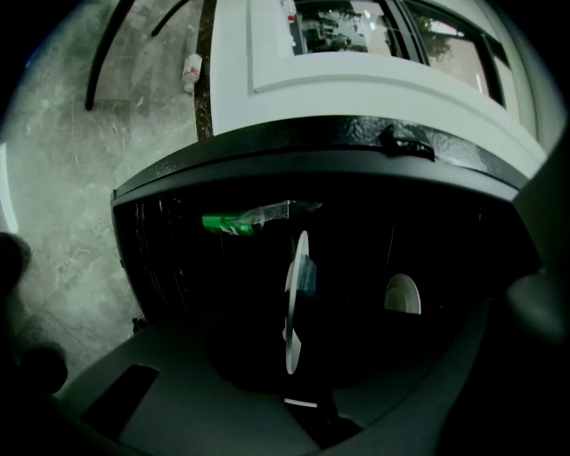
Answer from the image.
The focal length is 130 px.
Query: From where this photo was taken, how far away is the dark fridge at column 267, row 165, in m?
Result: 0.072 metres
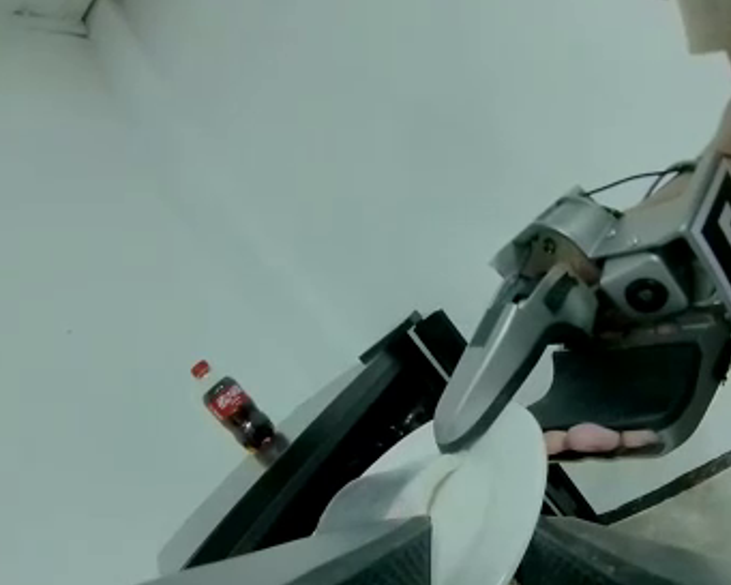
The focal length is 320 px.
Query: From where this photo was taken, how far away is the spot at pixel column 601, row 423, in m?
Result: 0.099 metres
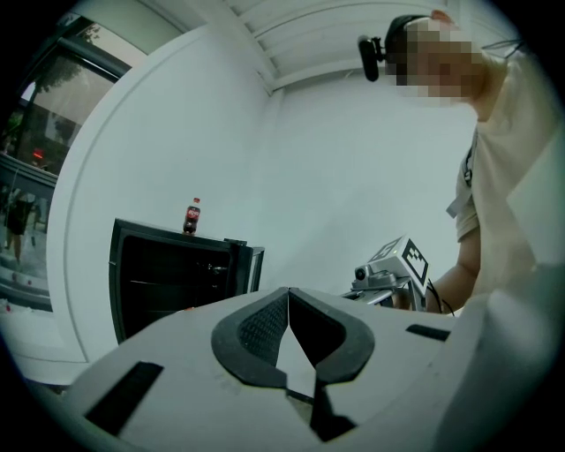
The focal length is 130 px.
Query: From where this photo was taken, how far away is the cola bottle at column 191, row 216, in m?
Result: 0.511 metres
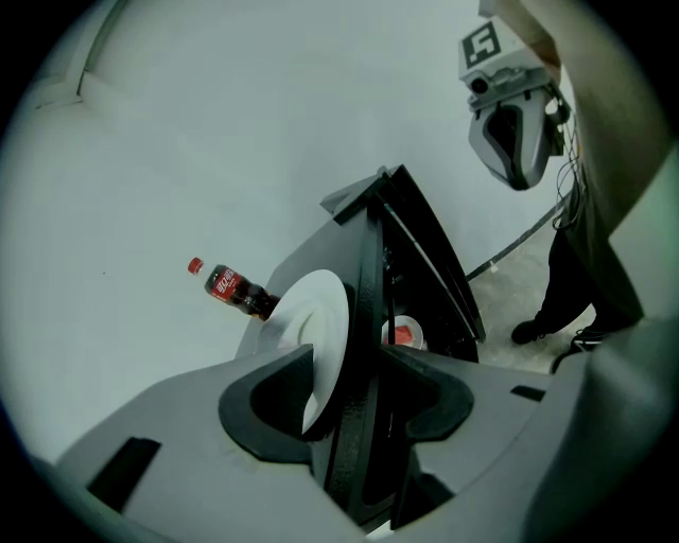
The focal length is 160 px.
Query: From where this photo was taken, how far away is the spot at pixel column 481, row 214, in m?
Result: 0.622 metres
